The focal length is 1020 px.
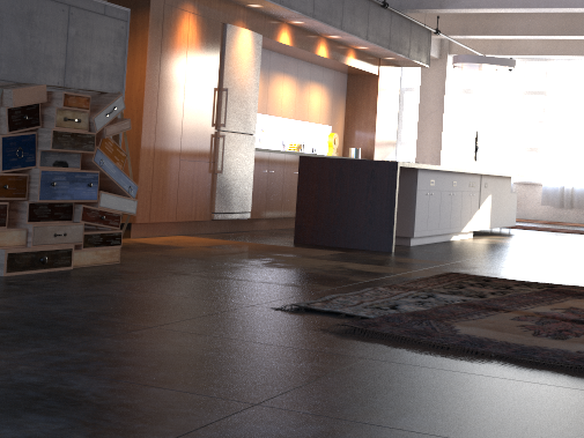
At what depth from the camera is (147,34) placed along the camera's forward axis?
33.6 feet

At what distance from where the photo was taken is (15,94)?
6661 millimetres

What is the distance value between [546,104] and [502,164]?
1.72m

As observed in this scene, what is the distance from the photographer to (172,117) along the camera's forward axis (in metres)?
10.8

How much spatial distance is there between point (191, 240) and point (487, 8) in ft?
24.1

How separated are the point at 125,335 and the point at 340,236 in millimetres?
6521

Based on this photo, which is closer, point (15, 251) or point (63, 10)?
point (15, 251)

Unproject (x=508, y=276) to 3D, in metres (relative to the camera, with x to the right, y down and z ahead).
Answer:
(1.86, 0.49, 8.90)

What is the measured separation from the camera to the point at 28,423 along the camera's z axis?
3.07 metres

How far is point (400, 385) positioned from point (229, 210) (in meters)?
8.18

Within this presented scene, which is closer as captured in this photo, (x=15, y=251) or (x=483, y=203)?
(x=15, y=251)

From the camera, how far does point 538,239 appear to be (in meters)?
15.2

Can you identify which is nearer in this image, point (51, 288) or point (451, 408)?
point (451, 408)

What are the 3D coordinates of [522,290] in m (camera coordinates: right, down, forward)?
(1.70, 0.53, 7.64)

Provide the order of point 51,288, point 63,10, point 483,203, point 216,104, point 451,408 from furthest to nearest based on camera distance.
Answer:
point 483,203 → point 216,104 → point 63,10 → point 51,288 → point 451,408

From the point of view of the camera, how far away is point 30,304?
5.45 meters

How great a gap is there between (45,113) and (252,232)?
18.7 feet

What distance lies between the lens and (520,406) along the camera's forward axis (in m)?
3.78

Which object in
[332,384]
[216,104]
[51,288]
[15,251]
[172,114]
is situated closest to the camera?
[332,384]

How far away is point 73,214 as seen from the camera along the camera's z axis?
7399mm

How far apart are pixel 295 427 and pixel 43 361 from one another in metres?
1.23

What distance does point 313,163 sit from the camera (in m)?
11.2

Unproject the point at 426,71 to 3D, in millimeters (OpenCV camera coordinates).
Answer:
(2878, -3181, 21880)
